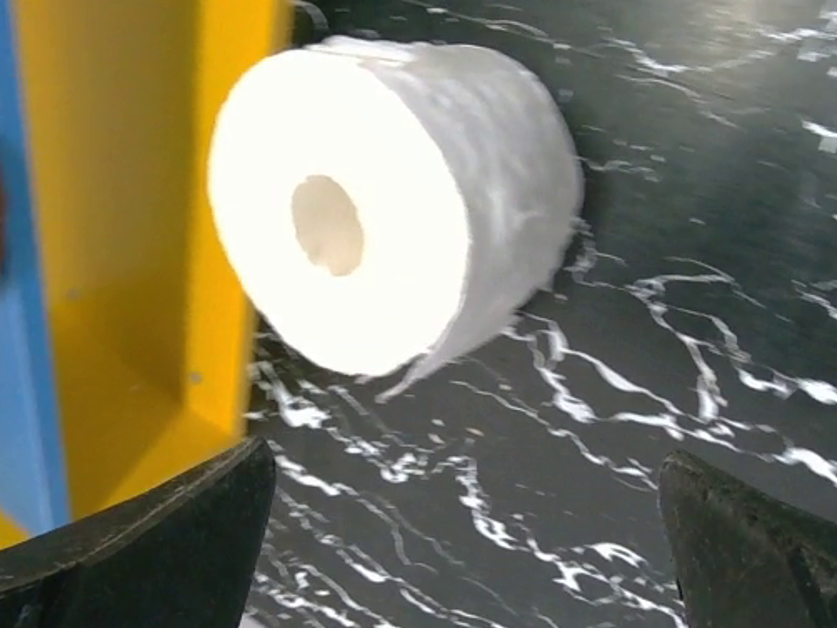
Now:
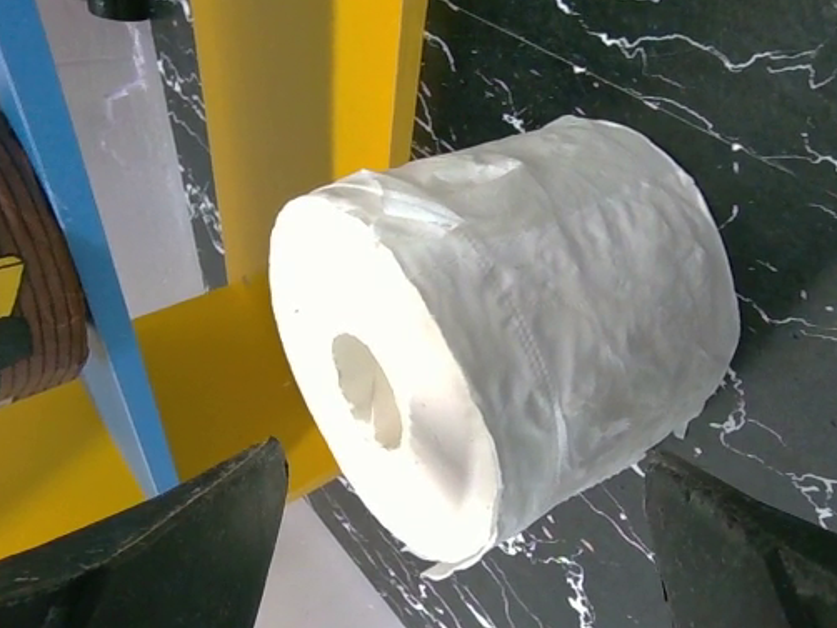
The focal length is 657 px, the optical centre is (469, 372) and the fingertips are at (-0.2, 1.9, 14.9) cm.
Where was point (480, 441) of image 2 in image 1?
[453, 205]
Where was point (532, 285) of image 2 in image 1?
[461, 109]
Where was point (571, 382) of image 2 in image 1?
[498, 175]
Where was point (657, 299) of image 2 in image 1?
[533, 139]
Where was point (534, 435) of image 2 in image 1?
[485, 205]
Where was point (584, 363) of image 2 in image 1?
[503, 165]
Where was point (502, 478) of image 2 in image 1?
[471, 234]
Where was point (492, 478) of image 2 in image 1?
[465, 233]
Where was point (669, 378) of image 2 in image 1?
[548, 200]
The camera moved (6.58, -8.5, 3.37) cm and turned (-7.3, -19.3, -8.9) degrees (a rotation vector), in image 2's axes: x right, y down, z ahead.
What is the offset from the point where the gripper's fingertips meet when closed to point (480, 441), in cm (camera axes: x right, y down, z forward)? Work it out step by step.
Match in image 1: (453, 205)
Lens distortion: small
Without the rotation = (453, 205) rotated by (7.3, 19.3, 8.9) degrees = (722, 117)
Disparity in y = 117 - 441 = -324 px
Pixels from centre = 117 - 372 = -255 px
Depth = (focal length × move down - pixels from centre × move ahead) / disparity = (657 × (-8.5) - (-255) × 3.37) / (-324) = (-5584.5 - (-859.35)) / (-324) = -4725.15 / (-324) = 14.6 cm
Right of the camera = (x - centre x) × depth / focal length = (480 - 469) × 14.6 / 657 = 0.2 cm
Down from the camera = (y - centre y) × depth / focal length = (441 - 372) × 14.6 / 657 = 1.5 cm
From the fingertips = (right, down, depth) - fingertips = (0.2, 1.5, 14.6) - (-0.2, 1.9, 14.9) = (0.4, -0.4, -0.3) cm
Between the fingers? yes
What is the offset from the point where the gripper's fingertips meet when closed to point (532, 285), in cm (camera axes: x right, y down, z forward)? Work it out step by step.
Match in image 1: (461, 109)
Lens distortion: small
Without the rotation = (461, 109) rotated by (7.3, 19.3, 8.9) degrees = (752, 4)
Disparity in y = 4 - 285 = -281 px
Pixels from centre = 4 - 372 = -368 px
Depth = (focal length × move down - pixels from centre × move ahead) / disparity = (657 × (-8.5) - (-368) × 3.37) / (-281) = (-5584.5 - (-1240.16)) / (-281) = -4344.34 / (-281) = 15.5 cm
Right of the camera = (x - centre x) × depth / focal length = (532 - 469) × 15.5 / 657 = 1.5 cm
Down from the camera = (y - centre y) × depth / focal length = (285 - 372) × 15.5 / 657 = -2.1 cm
From the fingertips = (right, down, depth) - fingertips = (1.5, -2.1, 15.5) - (-0.2, 1.9, 14.9) = (1.7, -4.0, 0.6) cm
Between the fingers? no
